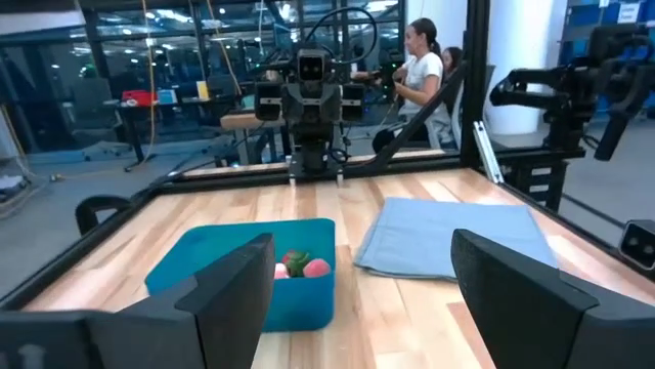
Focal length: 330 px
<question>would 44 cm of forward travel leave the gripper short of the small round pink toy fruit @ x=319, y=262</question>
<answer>No</answer>
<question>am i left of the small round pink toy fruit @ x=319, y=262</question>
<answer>No</answer>
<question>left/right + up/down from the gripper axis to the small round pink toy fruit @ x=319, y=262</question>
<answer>Left 2.4 cm and down 15.9 cm</answer>
